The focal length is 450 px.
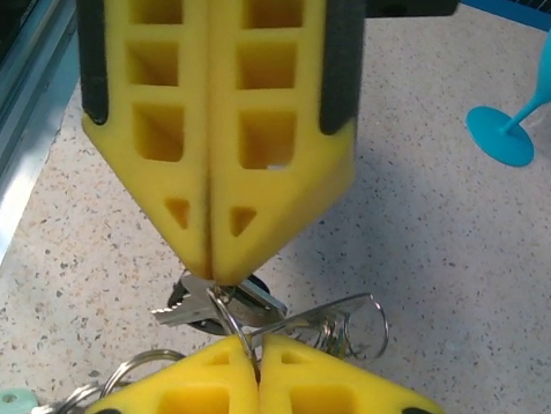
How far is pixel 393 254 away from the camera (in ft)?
1.090

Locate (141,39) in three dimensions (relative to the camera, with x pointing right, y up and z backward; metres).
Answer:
(-0.024, 0.030, -0.078)

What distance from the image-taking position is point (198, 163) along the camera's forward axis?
0.264ft

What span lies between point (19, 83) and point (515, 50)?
556mm

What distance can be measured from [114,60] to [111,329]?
197 mm

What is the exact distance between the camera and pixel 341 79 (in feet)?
0.243

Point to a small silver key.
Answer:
(205, 304)

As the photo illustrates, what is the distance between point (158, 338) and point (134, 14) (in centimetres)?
20.4

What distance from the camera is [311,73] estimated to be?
0.074m

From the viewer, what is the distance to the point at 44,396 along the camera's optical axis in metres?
0.216

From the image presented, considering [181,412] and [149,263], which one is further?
[149,263]

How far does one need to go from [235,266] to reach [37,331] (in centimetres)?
19.3

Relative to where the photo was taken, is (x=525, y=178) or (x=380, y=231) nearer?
(x=380, y=231)

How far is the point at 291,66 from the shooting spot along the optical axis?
79mm

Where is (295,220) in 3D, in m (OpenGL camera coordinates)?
(0.004, -0.002, -0.084)

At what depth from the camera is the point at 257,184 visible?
0.080 m

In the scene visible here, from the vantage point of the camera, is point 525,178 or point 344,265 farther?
point 525,178

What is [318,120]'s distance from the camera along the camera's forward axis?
7.6 centimetres
